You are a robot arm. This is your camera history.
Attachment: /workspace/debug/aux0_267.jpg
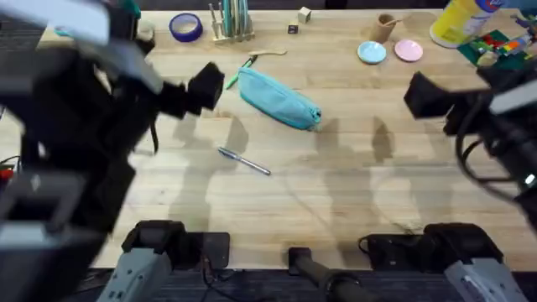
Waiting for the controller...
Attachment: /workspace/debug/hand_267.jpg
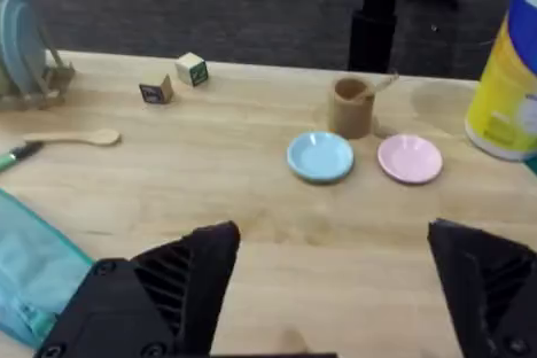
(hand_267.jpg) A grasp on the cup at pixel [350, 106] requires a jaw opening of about 0.054m.
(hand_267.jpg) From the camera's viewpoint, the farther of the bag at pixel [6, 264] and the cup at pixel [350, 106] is the cup.
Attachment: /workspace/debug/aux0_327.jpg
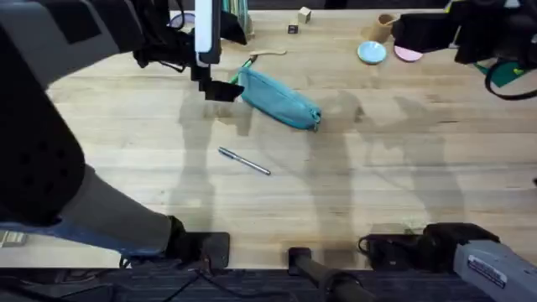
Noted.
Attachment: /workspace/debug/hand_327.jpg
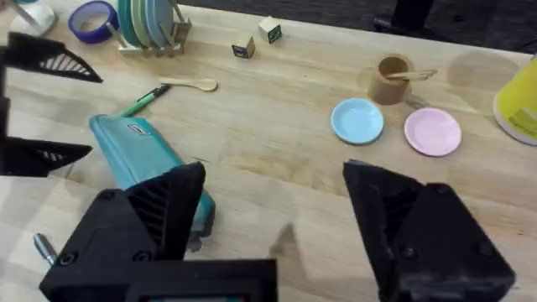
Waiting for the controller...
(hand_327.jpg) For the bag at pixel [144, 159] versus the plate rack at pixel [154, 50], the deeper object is the plate rack.
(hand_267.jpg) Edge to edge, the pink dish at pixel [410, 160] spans 0.079m.
